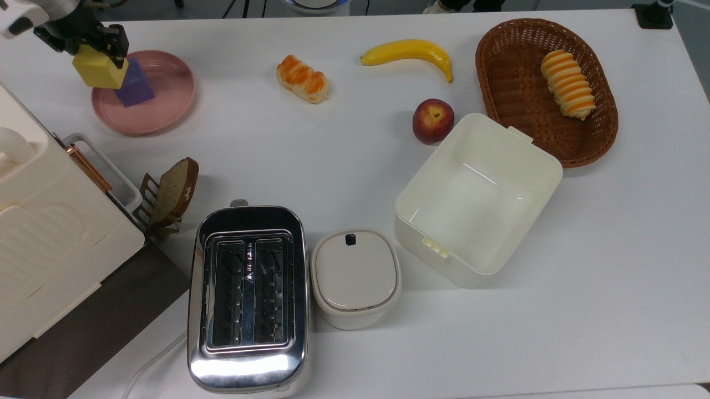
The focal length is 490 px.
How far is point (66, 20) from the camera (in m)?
0.724
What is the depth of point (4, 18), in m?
0.673
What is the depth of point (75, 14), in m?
0.729
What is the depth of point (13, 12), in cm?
67.2
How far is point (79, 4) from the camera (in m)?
0.740
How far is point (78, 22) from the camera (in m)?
0.743
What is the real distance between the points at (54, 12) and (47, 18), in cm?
1.3
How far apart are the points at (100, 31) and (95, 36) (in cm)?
1.4
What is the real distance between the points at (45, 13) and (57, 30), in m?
0.051
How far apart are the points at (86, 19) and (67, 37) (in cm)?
4.0
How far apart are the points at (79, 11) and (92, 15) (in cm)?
3.4
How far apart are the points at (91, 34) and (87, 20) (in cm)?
3.5
